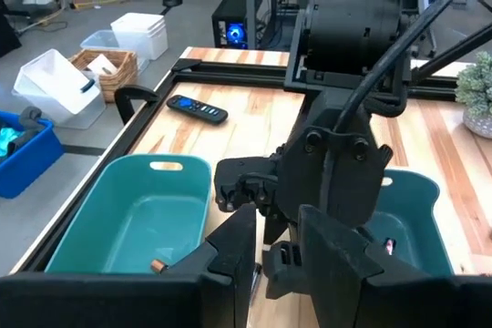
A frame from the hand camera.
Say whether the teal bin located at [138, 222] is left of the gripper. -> yes
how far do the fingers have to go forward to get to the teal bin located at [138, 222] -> about 0.277 m
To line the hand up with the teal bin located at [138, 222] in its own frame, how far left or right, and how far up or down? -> left by 0.176 m / down by 0.167 m
